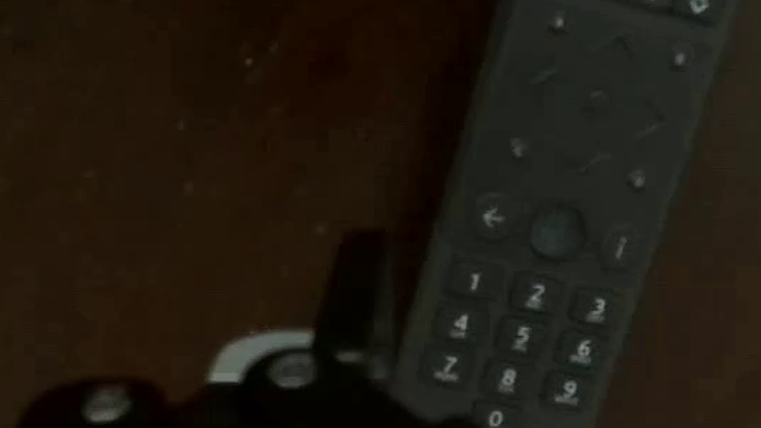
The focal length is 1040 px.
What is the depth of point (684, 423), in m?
0.252
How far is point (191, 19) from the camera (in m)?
0.201
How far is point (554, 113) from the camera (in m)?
0.196
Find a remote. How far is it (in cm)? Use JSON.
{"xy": [621, 85], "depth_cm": 19.7}
